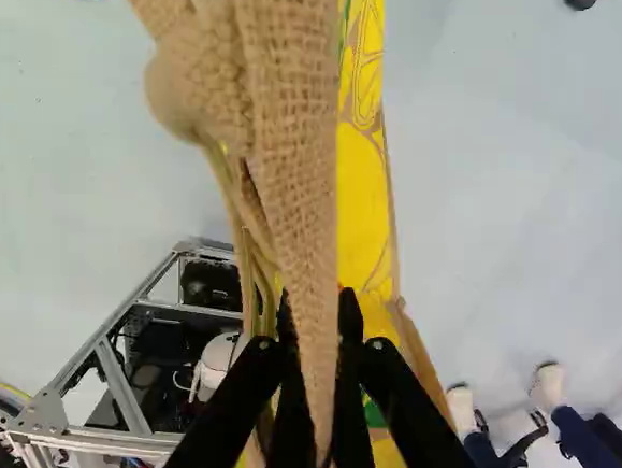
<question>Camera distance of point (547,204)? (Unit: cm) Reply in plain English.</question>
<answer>It's 80.3 centimeters away.</answer>
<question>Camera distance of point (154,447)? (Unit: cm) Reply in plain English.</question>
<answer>It's 28.8 centimeters away.</answer>
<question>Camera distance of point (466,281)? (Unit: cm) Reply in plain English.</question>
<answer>It's 92.0 centimeters away.</answer>
